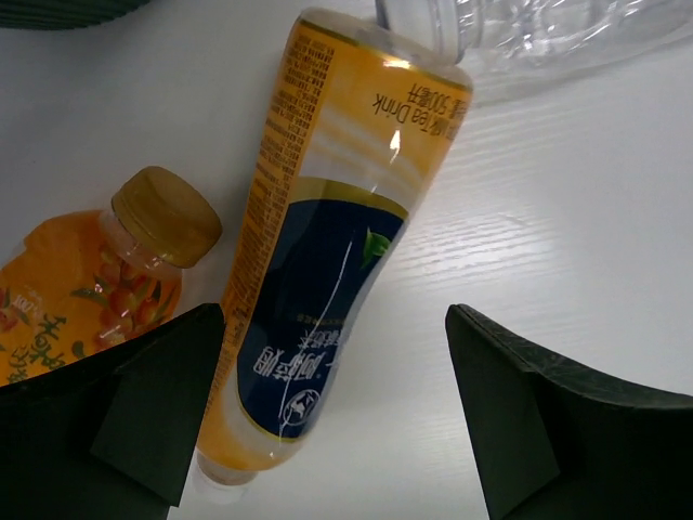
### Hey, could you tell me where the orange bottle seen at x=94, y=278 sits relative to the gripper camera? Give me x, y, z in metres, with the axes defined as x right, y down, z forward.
(-0.092, 0.005, 0.151)

